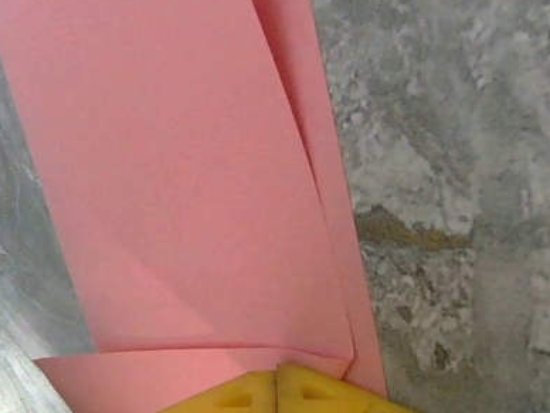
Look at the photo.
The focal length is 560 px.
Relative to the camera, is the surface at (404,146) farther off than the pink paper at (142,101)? No
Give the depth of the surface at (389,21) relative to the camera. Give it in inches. 2.5 inches
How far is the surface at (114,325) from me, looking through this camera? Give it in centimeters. 15.6 centimeters
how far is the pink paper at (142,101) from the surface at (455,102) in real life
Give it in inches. 2.9 inches
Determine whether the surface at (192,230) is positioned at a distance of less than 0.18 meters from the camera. Yes
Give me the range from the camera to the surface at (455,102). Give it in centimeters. 6.0 centimeters
